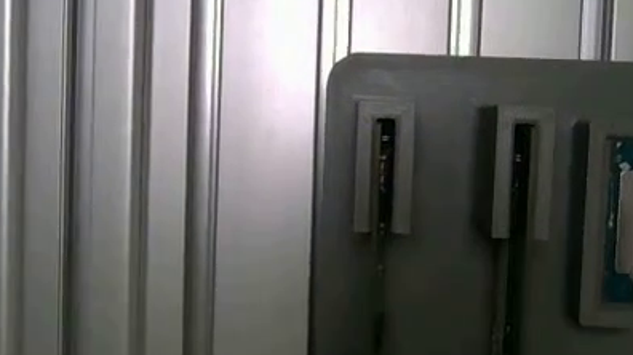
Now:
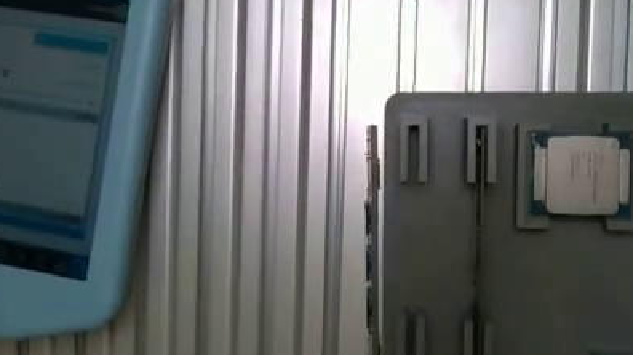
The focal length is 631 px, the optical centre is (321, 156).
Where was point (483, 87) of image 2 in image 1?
[504, 51]
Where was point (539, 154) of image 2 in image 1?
[628, 182]
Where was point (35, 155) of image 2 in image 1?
out of view
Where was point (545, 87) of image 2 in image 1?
[622, 53]
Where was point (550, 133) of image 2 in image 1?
out of view
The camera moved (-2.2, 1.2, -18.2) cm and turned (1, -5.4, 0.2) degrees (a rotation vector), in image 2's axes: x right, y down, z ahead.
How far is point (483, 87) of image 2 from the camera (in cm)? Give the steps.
Match in image 1: (504, 51)
Lens distortion: small
Without the rotation = (504, 51) rotated by (-1, 5.4, -0.2) degrees = (569, 58)
Shift in x = 569 - 483 = 86 px
Pixels from centre = 569 - 321 = 248 px
Depth = (focal length * move right - pixels from centre * move ahead) / shift = (631 * (-2.2) - 248 * (-18.2)) / 86 = (-1388.2 - (-4513.6)) / 86 = 3125.4 / 86 = 36.3 cm
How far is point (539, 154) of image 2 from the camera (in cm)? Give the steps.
Match in image 1: (628, 182)
Lens distortion: small
Without the rotation = (628, 182) rotated by (-1, 5.4, -0.2) degrees = (706, 193)
Shift in x = 706 - 539 = 167 px
Pixels from centre = 706 - 321 = 385 px
Depth = (focal length * move right - pixels from centre * move ahead) / shift = (631 * (-2.2) - 385 * (-18.2)) / 167 = (-1388.2 - (-7007)) / 167 = 5618.8 / 167 = 33.6 cm
